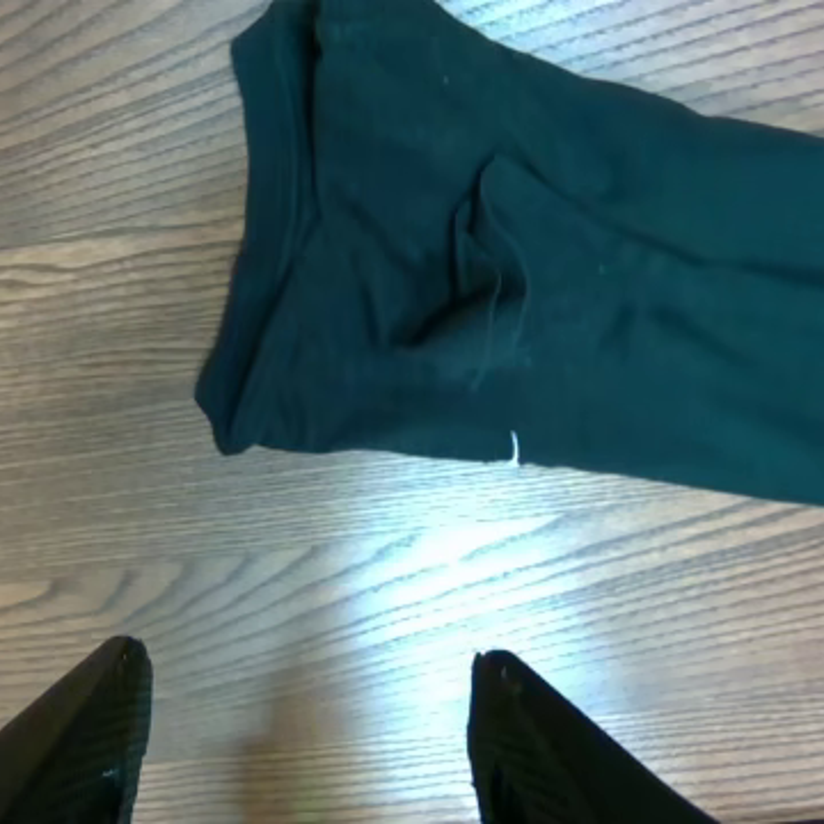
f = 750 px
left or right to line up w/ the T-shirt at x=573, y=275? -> Right, I think.
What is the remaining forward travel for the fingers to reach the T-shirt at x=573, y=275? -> Approximately 23.7 cm.
